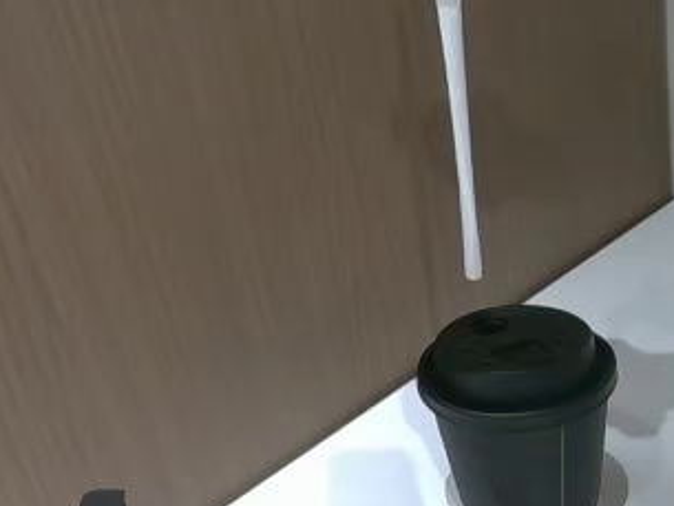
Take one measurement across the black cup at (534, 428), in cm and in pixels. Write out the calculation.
Physical span ≈ 7.1 cm
Edge pixels: (440, 428), (604, 428)
Span in the image = 604 - 440 = 164 px
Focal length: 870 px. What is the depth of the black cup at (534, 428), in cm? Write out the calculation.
Distance from the camera = focal length × physical span / span in the image = 870 × 7.1 / 164 = 37.7 cm
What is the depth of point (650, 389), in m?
0.530
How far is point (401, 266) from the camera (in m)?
0.575
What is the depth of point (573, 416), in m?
0.368
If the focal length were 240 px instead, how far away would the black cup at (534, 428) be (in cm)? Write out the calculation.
Distance from the camera = focal length × physical span / span in the image = 240 × 7.1 / 164 = 10.4 cm
